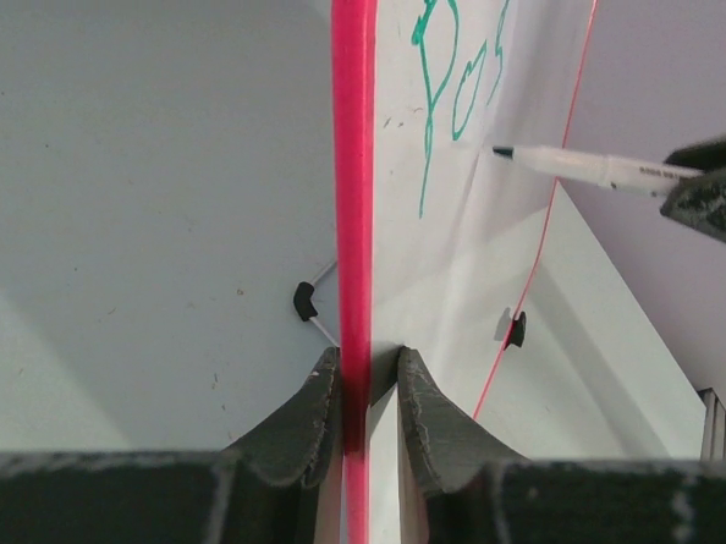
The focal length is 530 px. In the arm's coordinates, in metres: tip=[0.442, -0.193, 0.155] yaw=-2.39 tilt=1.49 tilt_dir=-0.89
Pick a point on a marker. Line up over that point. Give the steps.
Marker: pixel (611, 171)
Spot straight below the gripper: (374, 361)
Offset right in the image ~ 0.050 m
Offset up in the image ~ 0.059 m
Image right, in the arm's axes = (cos(yaw), sin(yaw)) = (cos(-2.39), sin(-2.39)) = (-0.731, -0.683)
Image up, in the arm's axes = (-sin(yaw), cos(yaw)) = (0.683, -0.731)
Move = offset right * image right + offset up * image up = 0.050 * (-0.731, -0.683) + 0.059 * (0.683, -0.731) = (0.004, -0.077) m
Target = tip + move = (0.442, -0.193) + (0.004, -0.077) = (0.446, -0.270) m
Length of the move = sqrt(0.004**2 + (-0.077)**2) = 0.077 m
Lined up before moving (within 0.02 m)? 0.077 >= 0.02, so no
